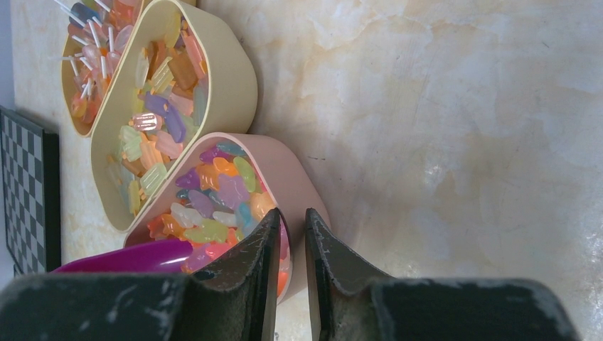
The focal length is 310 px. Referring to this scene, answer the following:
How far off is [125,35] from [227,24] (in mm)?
83

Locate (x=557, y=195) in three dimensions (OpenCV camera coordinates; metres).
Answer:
(0.097, 0.008, 0.115)

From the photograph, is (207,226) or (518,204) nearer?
(518,204)

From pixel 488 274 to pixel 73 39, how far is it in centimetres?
36.2

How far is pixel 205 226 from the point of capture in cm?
20.8

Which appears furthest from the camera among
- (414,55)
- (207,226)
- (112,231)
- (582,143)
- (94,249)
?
(94,249)

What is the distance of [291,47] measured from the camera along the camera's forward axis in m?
0.186

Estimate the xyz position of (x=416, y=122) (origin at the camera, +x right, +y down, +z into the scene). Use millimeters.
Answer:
(54, -24, 145)

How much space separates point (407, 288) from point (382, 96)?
0.134 m

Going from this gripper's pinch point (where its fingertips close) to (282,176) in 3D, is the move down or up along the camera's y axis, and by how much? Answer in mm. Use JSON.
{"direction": "up", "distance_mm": 18}

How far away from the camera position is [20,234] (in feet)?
1.895

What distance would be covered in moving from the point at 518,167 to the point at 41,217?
24.15 inches

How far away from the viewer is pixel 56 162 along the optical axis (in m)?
0.465

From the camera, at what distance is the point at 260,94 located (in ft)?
0.668

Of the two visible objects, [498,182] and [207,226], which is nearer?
[498,182]

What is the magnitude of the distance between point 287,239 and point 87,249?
0.410 metres

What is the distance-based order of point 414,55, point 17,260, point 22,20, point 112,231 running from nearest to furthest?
point 414,55, point 112,231, point 22,20, point 17,260

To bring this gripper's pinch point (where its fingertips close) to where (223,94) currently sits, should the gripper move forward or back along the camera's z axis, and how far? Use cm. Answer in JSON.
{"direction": "forward", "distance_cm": 2.4}

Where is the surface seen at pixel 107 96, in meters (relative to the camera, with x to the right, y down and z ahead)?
(-0.156, -0.061, 0.245)

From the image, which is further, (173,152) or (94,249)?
(94,249)

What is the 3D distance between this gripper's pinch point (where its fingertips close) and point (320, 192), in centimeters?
3.7

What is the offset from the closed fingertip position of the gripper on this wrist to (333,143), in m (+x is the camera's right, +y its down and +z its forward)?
(0.022, -0.037, 0.024)

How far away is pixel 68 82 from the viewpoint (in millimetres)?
311

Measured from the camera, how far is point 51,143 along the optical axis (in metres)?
0.454

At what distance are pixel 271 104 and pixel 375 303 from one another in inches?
6.99

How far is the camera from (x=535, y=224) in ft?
0.394

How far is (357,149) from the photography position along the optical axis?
0.540ft
